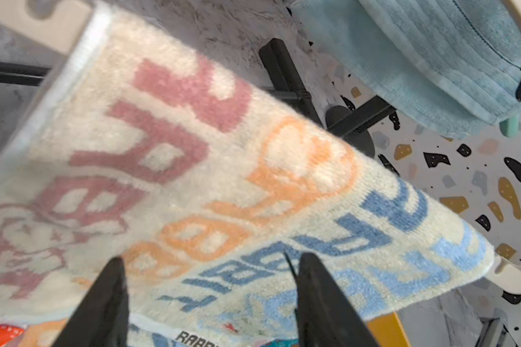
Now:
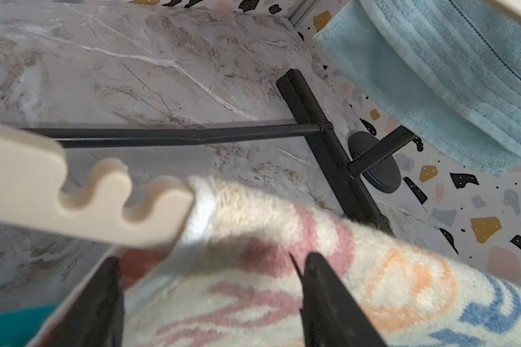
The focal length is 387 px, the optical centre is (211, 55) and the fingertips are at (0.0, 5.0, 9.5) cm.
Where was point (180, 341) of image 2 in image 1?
[102, 197]
